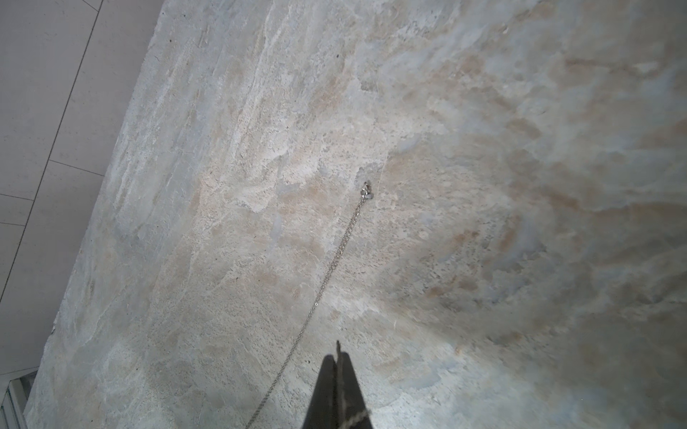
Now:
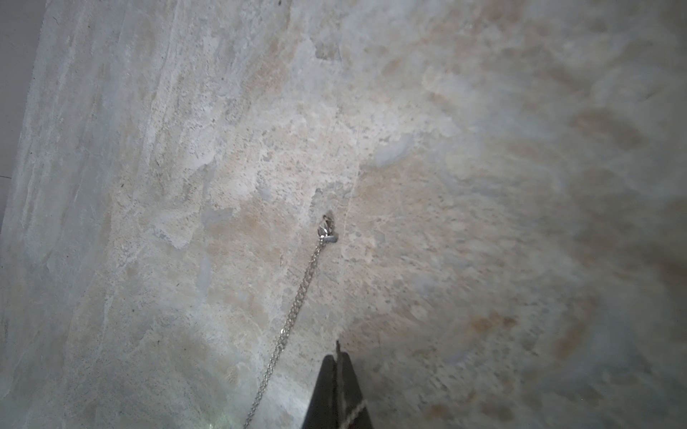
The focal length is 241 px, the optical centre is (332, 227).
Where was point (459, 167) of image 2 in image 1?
[447, 151]
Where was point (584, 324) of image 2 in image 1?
[514, 230]
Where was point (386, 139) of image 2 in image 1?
[405, 137]
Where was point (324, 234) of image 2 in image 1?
[364, 194]
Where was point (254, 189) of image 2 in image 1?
[316, 169]
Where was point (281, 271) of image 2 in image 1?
[334, 220]
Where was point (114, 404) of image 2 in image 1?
[195, 330]
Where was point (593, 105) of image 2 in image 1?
[517, 117]
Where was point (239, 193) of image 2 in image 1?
[305, 173]
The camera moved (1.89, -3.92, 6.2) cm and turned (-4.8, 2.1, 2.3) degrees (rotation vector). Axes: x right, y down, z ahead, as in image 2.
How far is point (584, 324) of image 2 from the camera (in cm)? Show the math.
Match in image 1: (514, 230)
Lens distortion: small
With the camera's turn undone = (514, 230) rotated by (4.8, -2.1, -2.3) degrees = (501, 203)
Parallax in y = 203 - 324 = -121 px
Pixels from centre = 203 - 227 = -24 px
Depth = (focal length × move down - pixels from centre × move ahead) / parallax = (241 × (-3.92) - (-24) × 6.2) / (-121) = (-944.72 - (-148.8)) / (-121) = -795.92 / (-121) = 6.6 cm
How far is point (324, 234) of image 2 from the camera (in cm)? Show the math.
Match in image 1: (364, 194)
Lens distortion: small
With the camera's turn undone = (364, 194) rotated by (4.8, -2.1, -2.3) degrees = (354, 172)
Parallax in y = 172 - 234 = -62 px
Pixels from centre = 172 - 227 = -55 px
Depth = (focal length × move down - pixels from centre × move ahead) / parallax = (241 × (-3.92) - (-55) × 6.2) / (-62) = (-944.72 - (-341)) / (-62) = -603.72 / (-62) = 9.7 cm
